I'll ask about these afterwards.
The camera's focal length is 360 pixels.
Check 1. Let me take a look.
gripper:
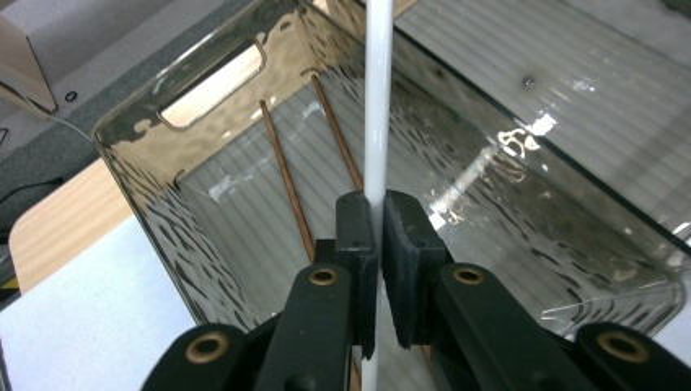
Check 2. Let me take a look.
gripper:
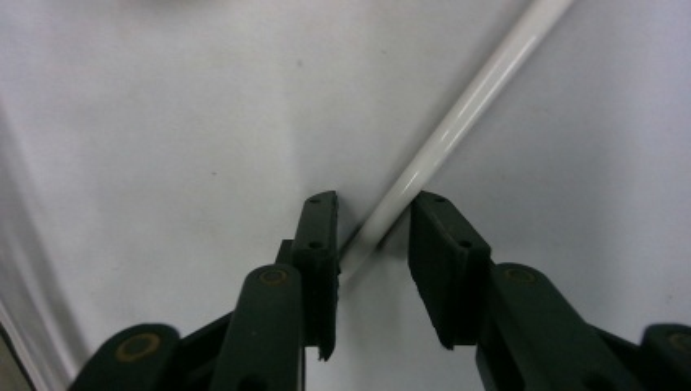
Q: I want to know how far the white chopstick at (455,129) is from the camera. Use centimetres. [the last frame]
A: The camera sees the white chopstick at (455,129) at a depth of 10.1 cm.
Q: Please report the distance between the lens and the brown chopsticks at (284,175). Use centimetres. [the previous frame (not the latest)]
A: The distance between the lens and the brown chopsticks at (284,175) is 25.6 cm.
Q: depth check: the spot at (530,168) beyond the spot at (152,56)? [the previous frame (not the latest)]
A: Nope.
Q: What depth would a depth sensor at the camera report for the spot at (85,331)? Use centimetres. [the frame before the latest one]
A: The spot at (85,331) appears at a camera distance of 24.5 cm.
